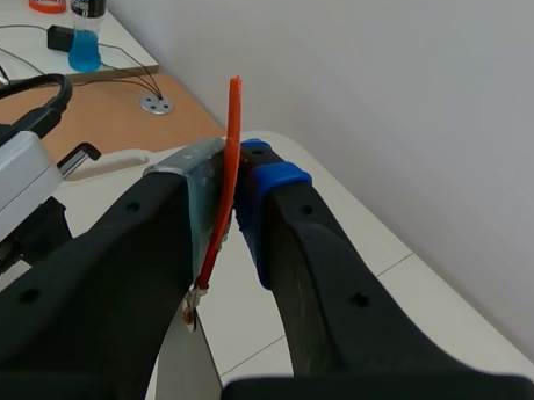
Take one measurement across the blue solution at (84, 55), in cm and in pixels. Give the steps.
Actual span ≈ 9.0 cm
Edges: (84, 30), (84, 71)
Apparent span = 71 − 30 = 41 px
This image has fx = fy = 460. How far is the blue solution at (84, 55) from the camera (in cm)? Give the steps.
Depth = focal length × actual span ÷ apparent span = 460 × 9.0 ÷ 41 = 101.0 cm
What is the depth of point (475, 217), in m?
0.644
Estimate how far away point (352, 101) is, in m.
0.757
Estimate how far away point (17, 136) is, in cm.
17.7
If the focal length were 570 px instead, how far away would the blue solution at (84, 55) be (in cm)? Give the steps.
Depth = focal length × actual span ÷ apparent span = 570 × 9.0 ÷ 41 = 125.1 cm
